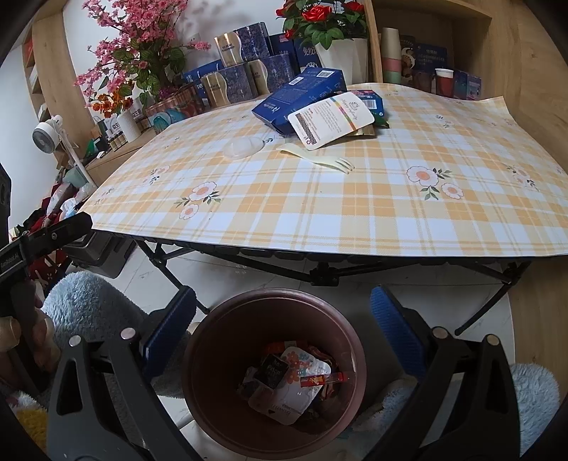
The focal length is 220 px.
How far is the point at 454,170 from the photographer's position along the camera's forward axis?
0.654 feet

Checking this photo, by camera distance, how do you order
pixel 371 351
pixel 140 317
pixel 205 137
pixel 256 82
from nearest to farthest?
pixel 140 317 → pixel 205 137 → pixel 371 351 → pixel 256 82

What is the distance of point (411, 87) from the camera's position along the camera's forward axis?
51.6 cm

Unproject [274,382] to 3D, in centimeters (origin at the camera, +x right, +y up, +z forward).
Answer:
(-1.8, -29.2, 33.5)

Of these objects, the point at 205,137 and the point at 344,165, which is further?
the point at 205,137

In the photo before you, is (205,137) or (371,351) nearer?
(205,137)

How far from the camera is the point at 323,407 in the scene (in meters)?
0.32

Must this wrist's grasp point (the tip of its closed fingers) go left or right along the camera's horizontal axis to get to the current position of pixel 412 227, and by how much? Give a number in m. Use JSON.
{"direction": "right", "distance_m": 0.106}

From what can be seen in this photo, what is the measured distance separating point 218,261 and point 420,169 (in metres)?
0.78

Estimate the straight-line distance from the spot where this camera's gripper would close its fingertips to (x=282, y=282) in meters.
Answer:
0.60

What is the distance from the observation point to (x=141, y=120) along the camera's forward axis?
1041mm

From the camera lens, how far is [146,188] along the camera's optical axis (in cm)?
32.6

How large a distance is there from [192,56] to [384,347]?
1485 millimetres

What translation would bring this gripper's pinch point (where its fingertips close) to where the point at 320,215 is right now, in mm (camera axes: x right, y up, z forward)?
(31, 47, 63)

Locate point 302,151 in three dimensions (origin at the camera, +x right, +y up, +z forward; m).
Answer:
(0.024, 0.099, 0.273)

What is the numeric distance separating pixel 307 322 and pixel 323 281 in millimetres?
77

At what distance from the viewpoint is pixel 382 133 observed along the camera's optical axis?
0.28 meters

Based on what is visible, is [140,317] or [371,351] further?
[371,351]

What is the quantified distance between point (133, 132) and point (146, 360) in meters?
1.39

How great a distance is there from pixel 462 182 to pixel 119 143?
157.4 cm

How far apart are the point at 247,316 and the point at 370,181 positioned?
283 millimetres

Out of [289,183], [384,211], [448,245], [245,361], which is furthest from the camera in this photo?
[245,361]

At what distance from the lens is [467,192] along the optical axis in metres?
0.17

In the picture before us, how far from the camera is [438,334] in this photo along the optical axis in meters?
0.06

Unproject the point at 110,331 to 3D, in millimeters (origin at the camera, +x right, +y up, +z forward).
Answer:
(-229, -138, 195)

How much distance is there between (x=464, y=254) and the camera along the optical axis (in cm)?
12.9

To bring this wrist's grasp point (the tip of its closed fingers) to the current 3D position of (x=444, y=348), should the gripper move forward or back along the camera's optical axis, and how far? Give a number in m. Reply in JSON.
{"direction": "back", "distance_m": 0.077}
